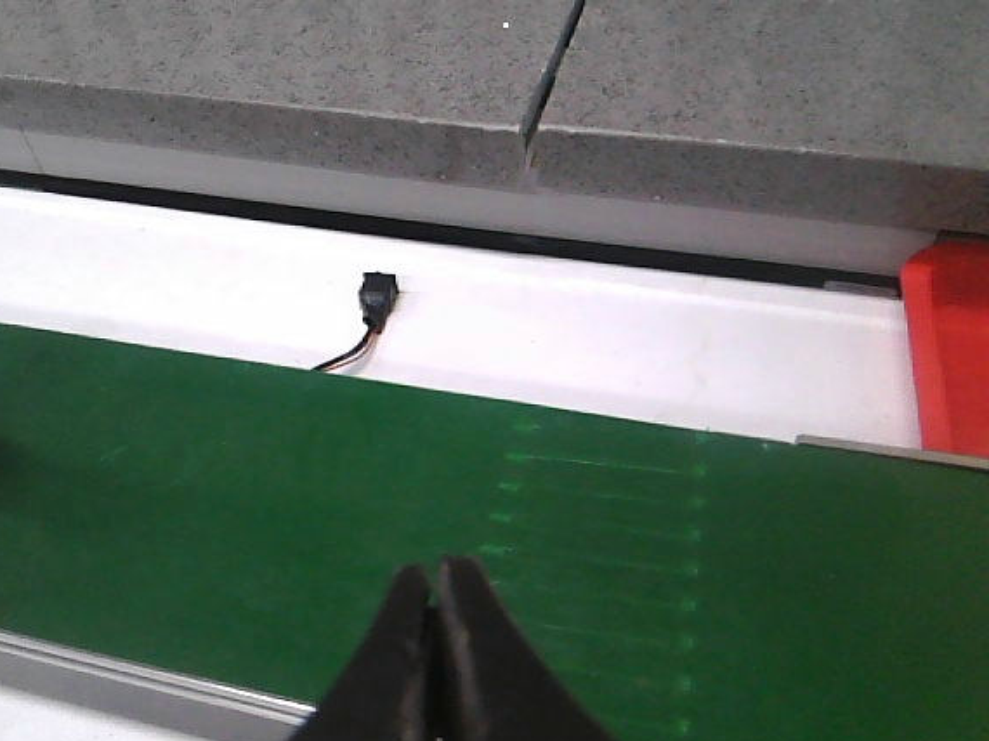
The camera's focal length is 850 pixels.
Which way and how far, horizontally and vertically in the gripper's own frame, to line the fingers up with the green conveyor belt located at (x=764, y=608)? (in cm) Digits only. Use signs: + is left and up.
[-11.4, -10.6]

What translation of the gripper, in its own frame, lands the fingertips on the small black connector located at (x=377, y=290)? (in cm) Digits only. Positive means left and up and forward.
[3.6, -4.7, 39.5]

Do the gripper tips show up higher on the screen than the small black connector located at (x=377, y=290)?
no

